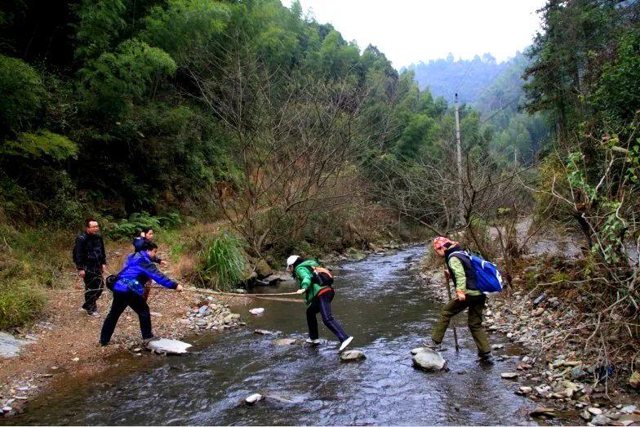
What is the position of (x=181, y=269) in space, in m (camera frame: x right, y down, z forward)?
(-3.61, 1.47, 10.61)

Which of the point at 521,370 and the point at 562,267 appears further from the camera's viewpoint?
the point at 562,267

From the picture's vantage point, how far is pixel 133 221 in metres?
13.2

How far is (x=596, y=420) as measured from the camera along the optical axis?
3.76 meters

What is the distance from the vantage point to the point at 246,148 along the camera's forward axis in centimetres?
1396

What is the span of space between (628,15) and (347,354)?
52.7 ft

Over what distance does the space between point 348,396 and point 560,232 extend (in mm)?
6201

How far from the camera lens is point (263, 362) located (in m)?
5.98

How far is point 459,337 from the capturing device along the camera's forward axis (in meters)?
6.75

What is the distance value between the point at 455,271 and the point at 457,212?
832 centimetres

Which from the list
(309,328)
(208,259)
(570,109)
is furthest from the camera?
(570,109)

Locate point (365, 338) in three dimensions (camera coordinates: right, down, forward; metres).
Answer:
(0.78, 2.15, 6.98)

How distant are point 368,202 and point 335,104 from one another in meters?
7.92

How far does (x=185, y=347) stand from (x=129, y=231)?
7.08 meters

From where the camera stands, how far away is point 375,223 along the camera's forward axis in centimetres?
2419

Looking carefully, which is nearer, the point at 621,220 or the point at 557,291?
the point at 621,220

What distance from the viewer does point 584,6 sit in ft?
53.9

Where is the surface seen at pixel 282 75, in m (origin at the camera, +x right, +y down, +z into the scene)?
(-1.60, -5.83, 17.16)

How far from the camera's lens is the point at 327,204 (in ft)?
53.1

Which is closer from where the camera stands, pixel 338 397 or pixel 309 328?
pixel 338 397

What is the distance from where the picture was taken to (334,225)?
19875 mm

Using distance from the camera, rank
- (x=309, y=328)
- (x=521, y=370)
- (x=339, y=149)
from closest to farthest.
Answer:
(x=521, y=370) → (x=309, y=328) → (x=339, y=149)

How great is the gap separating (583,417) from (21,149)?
39.0 ft
